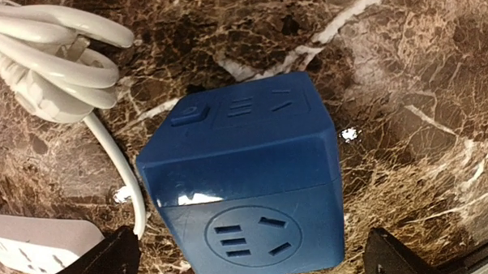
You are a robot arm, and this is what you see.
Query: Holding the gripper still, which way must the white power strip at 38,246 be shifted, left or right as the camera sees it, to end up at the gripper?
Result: Right
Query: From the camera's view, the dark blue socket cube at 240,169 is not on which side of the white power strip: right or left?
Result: Left
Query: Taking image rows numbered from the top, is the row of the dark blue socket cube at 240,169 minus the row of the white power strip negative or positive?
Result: Negative
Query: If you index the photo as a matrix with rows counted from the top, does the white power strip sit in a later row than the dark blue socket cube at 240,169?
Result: Yes
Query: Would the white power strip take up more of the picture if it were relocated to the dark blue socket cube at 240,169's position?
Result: Yes
